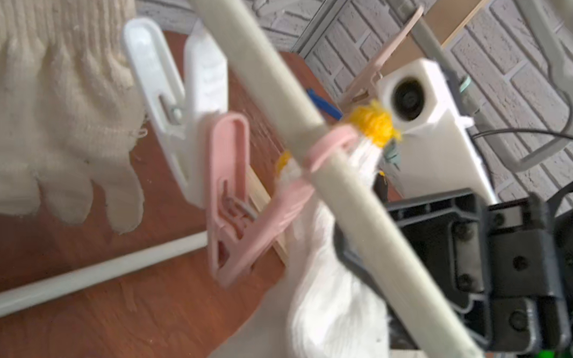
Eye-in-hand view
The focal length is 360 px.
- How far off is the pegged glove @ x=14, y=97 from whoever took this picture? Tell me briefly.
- 0.210 metres from the camera.
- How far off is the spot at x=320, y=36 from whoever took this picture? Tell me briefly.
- 0.857 metres from the camera.
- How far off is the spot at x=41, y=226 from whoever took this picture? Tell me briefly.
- 0.325 metres from the camera.
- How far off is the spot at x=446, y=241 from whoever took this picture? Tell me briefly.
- 0.154 metres from the camera.
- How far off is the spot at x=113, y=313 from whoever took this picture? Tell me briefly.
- 0.314 metres from the camera.
